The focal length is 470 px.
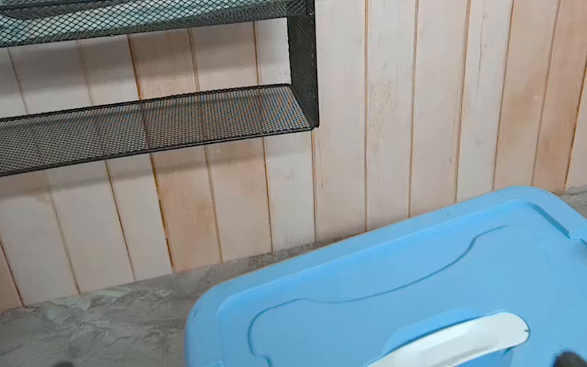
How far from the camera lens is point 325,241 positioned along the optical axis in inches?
27.97

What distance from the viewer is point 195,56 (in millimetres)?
544

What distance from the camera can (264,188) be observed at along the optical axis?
0.648 meters

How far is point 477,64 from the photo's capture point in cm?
63.0

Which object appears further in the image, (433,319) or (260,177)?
(260,177)

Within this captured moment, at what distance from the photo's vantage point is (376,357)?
33.1 cm

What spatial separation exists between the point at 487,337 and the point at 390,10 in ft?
1.254

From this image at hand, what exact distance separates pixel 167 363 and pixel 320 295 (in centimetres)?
26.9

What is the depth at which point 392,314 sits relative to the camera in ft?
1.170

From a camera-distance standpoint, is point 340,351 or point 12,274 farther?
point 12,274

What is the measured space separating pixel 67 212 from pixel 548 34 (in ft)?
2.224

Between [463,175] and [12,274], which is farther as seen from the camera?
[463,175]

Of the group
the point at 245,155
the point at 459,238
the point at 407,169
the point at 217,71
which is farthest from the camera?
the point at 407,169

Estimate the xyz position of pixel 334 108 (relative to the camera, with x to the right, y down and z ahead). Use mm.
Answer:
(56, -95, 615)

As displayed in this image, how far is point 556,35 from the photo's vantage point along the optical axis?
635 mm

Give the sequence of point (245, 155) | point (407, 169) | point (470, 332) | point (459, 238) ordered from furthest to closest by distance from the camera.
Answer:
point (407, 169) > point (245, 155) > point (459, 238) > point (470, 332)

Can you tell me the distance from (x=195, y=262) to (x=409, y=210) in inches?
12.57

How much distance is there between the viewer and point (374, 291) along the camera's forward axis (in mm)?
376

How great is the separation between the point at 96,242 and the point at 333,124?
0.335 meters

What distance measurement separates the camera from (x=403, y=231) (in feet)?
1.372

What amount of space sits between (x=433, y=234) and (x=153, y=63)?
1.156ft

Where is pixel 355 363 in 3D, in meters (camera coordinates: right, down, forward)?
(0.042, 0.108, 0.329)

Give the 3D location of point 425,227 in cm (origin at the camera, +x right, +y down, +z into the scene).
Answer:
(11.6, 3.4, 41.7)
